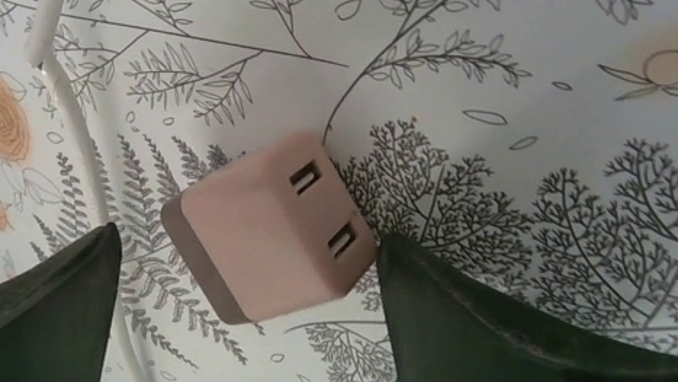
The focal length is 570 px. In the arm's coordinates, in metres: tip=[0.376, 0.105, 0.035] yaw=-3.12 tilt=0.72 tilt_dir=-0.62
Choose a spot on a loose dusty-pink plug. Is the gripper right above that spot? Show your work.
Loose dusty-pink plug: at (267, 222)
Where the gripper would land: (248, 242)
Gap right in the picture ~ 0.009 m
Gap up in the picture ~ 0.012 m
Picture right, in the arm's axes = (cos(yaw), sin(yaw)) = (cos(-3.12), sin(-3.12)) = (-1.000, -0.022)
Picture up, in the arm's axes = (-sin(yaw), cos(yaw)) = (0.022, -1.000)
Move = gap right * picture right + gap up * picture up = 0.009 * (-1.000, -0.022) + 0.012 * (0.022, -1.000) = (-0.009, -0.012) m
Target = tip + move = (0.376, 0.105) + (-0.009, -0.012) = (0.367, 0.093) m
Length of the move = sqrt((-0.009)**2 + (-0.012)**2) = 0.015 m
Lined up (within 0.02 m)? 0.015 < 0.02, so yes
